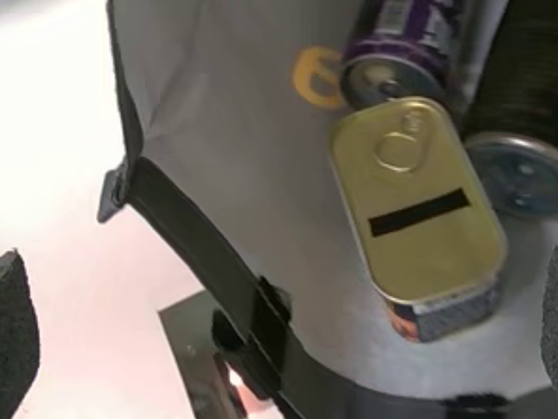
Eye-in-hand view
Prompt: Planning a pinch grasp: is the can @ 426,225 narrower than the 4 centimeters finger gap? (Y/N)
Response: N.

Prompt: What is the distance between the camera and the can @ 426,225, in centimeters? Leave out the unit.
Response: 30.5

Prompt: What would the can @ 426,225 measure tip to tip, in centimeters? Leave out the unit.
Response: 10.6

